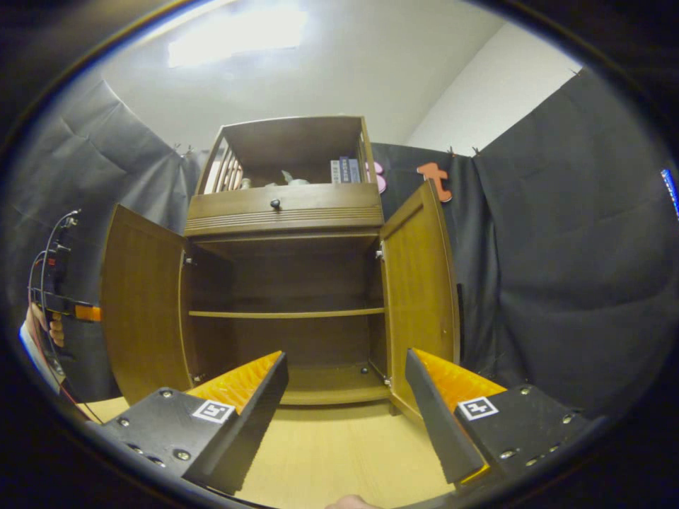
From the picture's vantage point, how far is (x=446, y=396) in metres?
0.082

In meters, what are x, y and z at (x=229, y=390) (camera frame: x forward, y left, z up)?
(0.088, 0.058, -0.080)

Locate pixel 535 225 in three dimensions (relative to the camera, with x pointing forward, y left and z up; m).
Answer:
(0.844, -1.014, 0.183)

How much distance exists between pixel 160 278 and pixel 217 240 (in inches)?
7.89

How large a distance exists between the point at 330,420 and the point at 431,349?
1.273 ft

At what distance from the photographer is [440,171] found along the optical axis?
1.264 metres

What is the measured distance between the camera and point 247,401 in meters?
0.080

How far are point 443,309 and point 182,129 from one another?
9.042 ft

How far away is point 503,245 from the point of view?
1.083m

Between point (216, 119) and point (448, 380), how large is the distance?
8.919 feet

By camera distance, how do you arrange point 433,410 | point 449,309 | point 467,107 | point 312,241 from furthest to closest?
point 467,107 → point 312,241 → point 449,309 → point 433,410

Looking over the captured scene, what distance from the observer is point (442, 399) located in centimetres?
7.9

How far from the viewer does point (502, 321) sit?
1.017m

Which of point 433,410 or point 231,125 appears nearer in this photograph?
point 433,410

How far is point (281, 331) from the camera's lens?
81.8 cm

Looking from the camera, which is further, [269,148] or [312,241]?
[269,148]

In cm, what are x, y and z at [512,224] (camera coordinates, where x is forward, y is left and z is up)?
(100.7, -98.2, 20.3)

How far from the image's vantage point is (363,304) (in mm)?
870

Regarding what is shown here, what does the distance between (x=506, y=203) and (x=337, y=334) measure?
4.071ft

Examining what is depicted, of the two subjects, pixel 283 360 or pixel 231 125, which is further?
pixel 231 125

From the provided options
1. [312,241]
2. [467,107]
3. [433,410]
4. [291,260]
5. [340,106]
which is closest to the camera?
[433,410]

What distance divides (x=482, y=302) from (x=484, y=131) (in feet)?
4.822

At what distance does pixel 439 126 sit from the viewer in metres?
1.886
